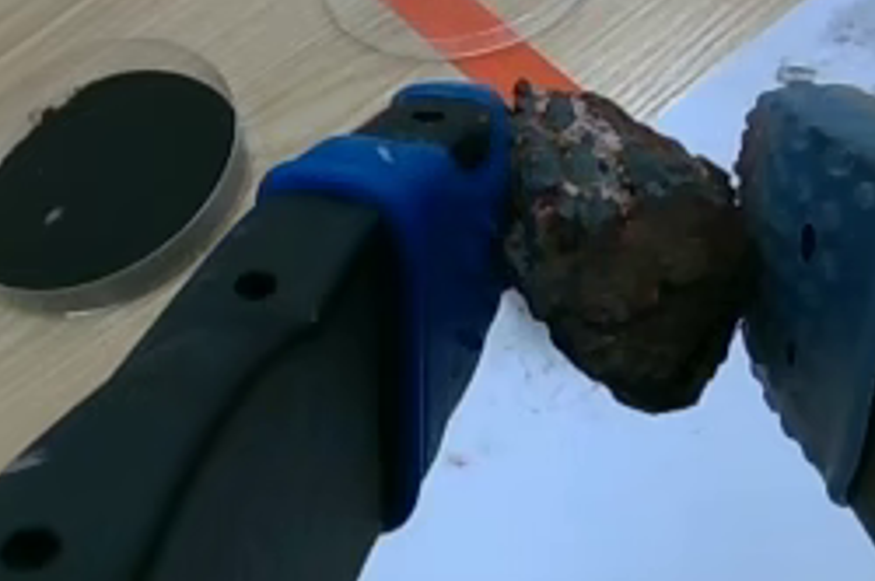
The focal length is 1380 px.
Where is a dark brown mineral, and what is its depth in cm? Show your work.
Location: (624, 239)
Edges: (505, 242), (749, 261)
Size in pixels = sqrt((749 - 505)^2 + (261 - 242)^2) = 245 px
Actual size: about 2.5 cm
Depth = focal length * actual size / size in pixels = 1380 * 2.5 / 245 = 14.1 cm
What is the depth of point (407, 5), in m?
0.415
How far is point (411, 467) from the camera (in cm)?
12.9
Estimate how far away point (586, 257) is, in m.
0.139
